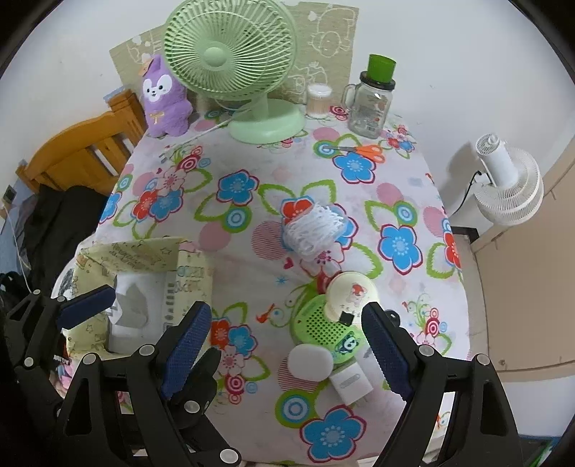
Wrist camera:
<question>What distance is the white rounded pod @ (311, 361) from the camera at? Roughly is fine. Write numbers in words.</question>
<answer>Twenty-three centimetres</answer>
<question>What is the distance between the camera and the green desk fan @ (230, 61)? Roughly is fine. Write numbers in words.</question>
<answer>Twenty-two centimetres</answer>
<question>Let me check the distance from the green lid @ (381, 69) to the table @ (252, 273). Roughly is fine. Write numbers in words.</question>
<answer>Forty-two centimetres</answer>
<question>Say which is more distant from the camera: the green round speaker @ (323, 327) or the table @ (252, 273).</question>
<answer>The table</answer>
<question>Quick one: how much further out is the purple plush toy @ (164, 99) than the green lid @ (381, 69)? Roughly is fine. Write numbers in words.</question>
<answer>Nine centimetres</answer>
<question>How far do you reckon the white plug adapter @ (350, 383) is from the green round speaker @ (323, 327)? Roughly is fine. Write numbers in words.</question>
<answer>Eight centimetres</answer>
<question>Camera-wise, the white plug adapter @ (350, 383) or the cream round case @ (350, 295), which is closer?</question>
<answer>The white plug adapter</answer>
